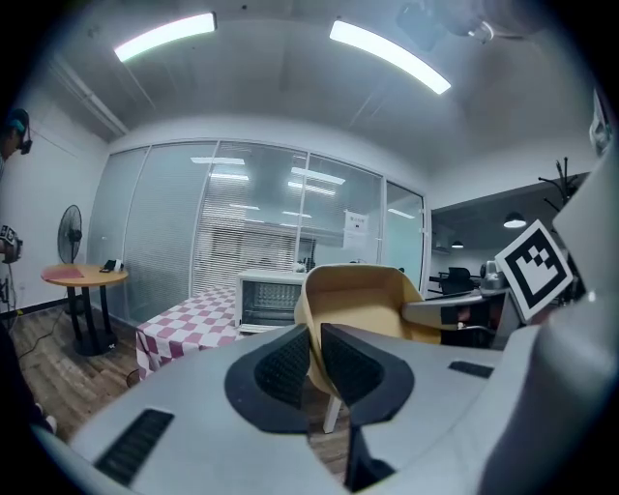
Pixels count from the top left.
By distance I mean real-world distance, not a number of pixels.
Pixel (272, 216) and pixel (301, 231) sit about 1 foot from each other.
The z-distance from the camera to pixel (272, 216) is 5 feet.
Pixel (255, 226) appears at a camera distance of 5 feet.
